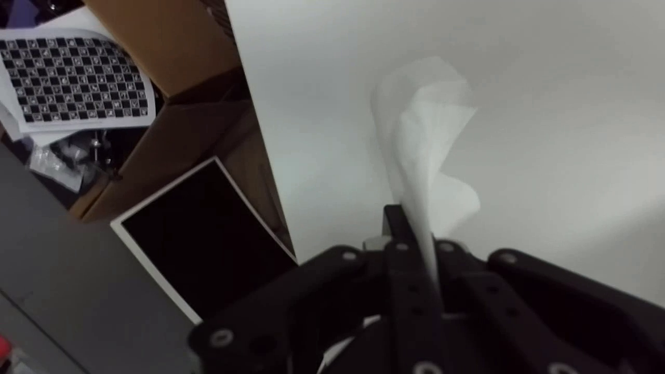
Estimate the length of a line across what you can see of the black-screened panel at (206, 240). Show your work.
Physical span ≈ 41.6 cm
Endpoints: (155, 280), (252, 206)
Span in pixels = √((252 - 155)² + (280 - 206)²) = 122 px
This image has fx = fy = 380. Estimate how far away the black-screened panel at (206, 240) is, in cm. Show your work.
Distance = focal length · physical span / span in pixels = 380 · 41.6 / 122 = 129.6 cm
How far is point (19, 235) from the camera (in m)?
1.114
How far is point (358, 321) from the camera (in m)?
0.124
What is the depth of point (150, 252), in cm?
107.3
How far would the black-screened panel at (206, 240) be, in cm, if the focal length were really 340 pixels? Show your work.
Distance = focal length · physical span / span in pixels = 340 · 41.6 / 122 = 115.9 cm
